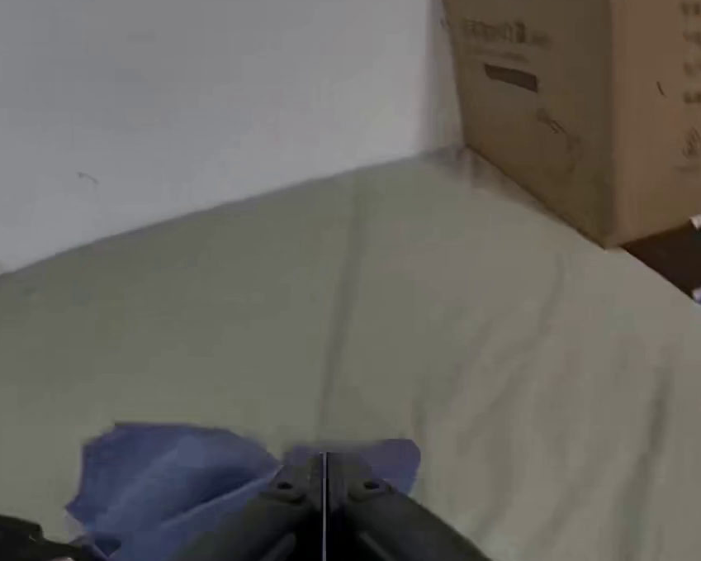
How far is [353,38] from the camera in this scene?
97.5 centimetres

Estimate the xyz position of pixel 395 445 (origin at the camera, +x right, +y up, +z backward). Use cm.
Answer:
(4.2, -15.0, -40.9)

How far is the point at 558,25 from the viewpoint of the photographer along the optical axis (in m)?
0.570

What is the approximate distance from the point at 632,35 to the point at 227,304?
67.4cm

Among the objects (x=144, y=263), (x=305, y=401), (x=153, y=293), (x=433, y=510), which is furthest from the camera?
(x=144, y=263)

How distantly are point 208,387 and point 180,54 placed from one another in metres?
0.780

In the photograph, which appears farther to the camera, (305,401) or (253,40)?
(253,40)

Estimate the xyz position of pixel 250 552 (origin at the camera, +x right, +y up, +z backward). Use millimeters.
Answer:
(-16, -47, -71)

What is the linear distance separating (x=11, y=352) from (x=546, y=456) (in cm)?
83.8

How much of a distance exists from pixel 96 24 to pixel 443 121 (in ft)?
2.835

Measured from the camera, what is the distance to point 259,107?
3.350 feet

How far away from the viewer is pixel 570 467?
1.146ft

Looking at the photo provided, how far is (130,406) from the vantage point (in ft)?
1.700

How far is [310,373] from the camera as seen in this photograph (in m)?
0.520

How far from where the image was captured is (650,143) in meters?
0.546

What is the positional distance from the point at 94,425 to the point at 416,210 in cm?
63.3

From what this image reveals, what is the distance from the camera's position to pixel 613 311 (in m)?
0.504

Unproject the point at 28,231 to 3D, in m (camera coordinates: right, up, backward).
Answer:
(-0.863, 0.127, -1.059)

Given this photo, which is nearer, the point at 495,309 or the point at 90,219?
the point at 495,309

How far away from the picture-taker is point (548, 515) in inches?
12.52

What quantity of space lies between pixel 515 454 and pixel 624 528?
0.382 ft

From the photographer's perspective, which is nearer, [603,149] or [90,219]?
[603,149]

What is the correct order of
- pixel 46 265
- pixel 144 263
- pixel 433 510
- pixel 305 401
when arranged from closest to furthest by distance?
pixel 433 510 → pixel 305 401 → pixel 144 263 → pixel 46 265
